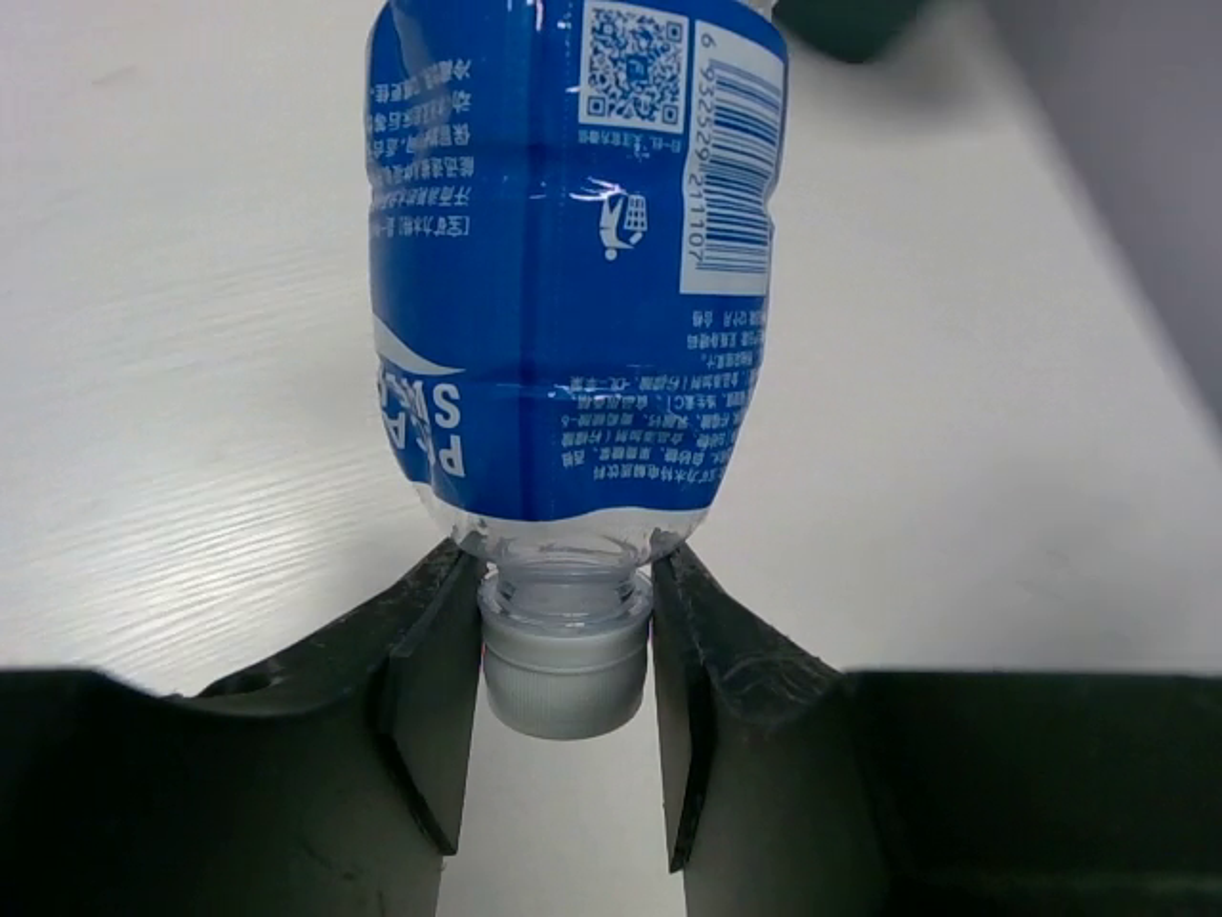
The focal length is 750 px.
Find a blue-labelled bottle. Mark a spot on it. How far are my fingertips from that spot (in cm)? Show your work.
Where the fingertips would meet: at (569, 550), depth ≈ 14.9 cm
Blue-labelled bottle: at (573, 287), depth ≈ 9.6 cm
Ahead = object depth − fingertip depth = 9.6 − 14.9 = -5.3 cm
Right of the fingertips ≈ 0.2 cm
Down from the fingertips ≈ -3.9 cm
Total distance = √(ahead² + right² + down²) = √((-5.3)² + 0.2² + (-3.9)²) = 6.6 cm
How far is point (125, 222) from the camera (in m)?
0.30
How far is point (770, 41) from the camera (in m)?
0.10
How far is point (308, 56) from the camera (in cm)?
34.7
